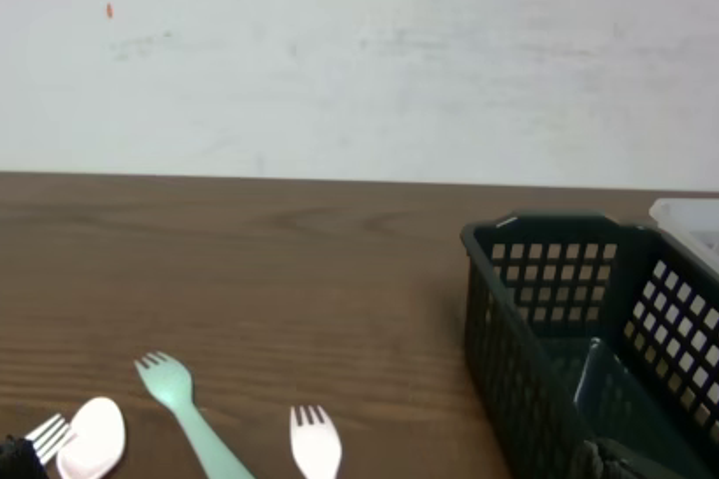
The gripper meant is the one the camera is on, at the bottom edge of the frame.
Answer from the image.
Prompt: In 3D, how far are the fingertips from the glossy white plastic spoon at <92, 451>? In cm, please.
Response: 23.6 cm.

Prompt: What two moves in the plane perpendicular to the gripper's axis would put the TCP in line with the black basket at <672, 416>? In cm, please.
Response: Right: 21.1 cm / down: 14.4 cm.

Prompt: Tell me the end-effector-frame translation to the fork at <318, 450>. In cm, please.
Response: Right: 1.0 cm / down: 14.5 cm / forward: 15.7 cm.

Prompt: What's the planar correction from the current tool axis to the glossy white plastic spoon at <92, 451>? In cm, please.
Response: Left: 10.8 cm / down: 14.4 cm.

